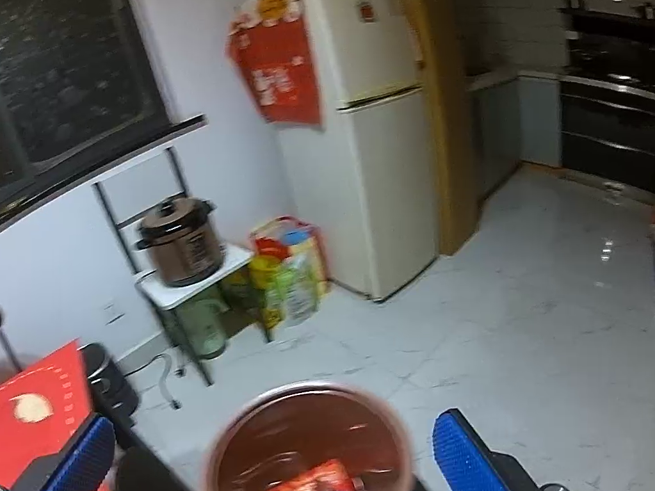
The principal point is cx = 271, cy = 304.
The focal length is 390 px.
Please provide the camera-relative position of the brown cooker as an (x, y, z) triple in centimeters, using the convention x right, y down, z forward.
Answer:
(-29.1, -18.4, 129.2)
